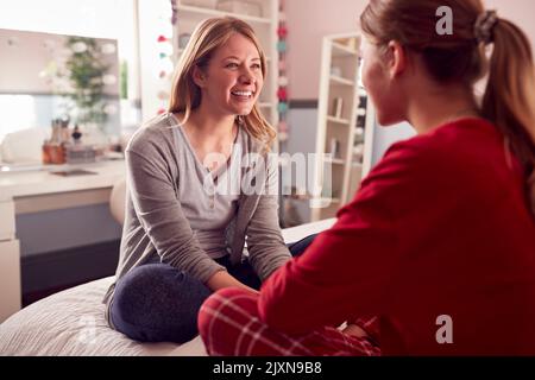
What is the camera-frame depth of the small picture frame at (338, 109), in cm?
343.8
